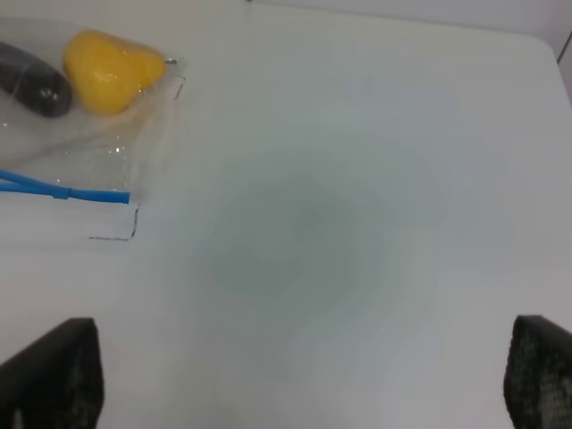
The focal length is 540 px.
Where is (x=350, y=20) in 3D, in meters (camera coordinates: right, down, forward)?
(0.078, -0.243, 0.682)

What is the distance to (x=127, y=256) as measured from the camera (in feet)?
1.438

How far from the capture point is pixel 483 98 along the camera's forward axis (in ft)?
1.961

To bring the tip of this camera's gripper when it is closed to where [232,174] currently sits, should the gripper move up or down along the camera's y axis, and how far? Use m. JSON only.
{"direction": "up", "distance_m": 0.068}

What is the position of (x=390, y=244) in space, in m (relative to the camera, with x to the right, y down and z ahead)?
(0.086, 0.024, 0.462)

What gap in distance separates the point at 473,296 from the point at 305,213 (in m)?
0.154

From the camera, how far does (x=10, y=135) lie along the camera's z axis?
20.17 inches

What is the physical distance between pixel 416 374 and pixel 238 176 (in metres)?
0.231

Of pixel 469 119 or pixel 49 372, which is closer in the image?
pixel 49 372

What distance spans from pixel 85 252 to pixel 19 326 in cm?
7.3

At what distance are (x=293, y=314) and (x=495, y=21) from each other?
48.6 centimetres

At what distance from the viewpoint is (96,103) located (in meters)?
0.511

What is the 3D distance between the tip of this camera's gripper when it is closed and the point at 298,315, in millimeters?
296

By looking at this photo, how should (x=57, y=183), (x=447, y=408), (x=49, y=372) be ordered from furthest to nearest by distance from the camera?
(x=57, y=183), (x=447, y=408), (x=49, y=372)

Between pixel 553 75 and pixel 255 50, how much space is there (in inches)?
13.57

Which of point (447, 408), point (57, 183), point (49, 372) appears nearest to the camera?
point (49, 372)

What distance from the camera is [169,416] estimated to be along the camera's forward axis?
0.360 metres

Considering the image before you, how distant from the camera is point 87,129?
1.719 feet

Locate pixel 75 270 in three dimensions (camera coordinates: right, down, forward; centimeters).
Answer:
(-16.6, 4.3, 42.8)

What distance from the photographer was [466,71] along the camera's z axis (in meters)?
0.628

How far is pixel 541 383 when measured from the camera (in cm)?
11.5

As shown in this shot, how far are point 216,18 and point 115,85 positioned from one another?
0.693 feet

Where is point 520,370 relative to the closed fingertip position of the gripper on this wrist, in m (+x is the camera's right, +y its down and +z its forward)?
(0.050, 0.005, 0.004)

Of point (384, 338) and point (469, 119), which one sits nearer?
point (384, 338)

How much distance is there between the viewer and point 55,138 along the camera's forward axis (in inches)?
20.24

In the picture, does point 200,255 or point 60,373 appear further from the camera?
point 200,255

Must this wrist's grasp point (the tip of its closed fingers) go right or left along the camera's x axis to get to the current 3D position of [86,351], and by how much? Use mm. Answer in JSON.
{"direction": "left", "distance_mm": 47}
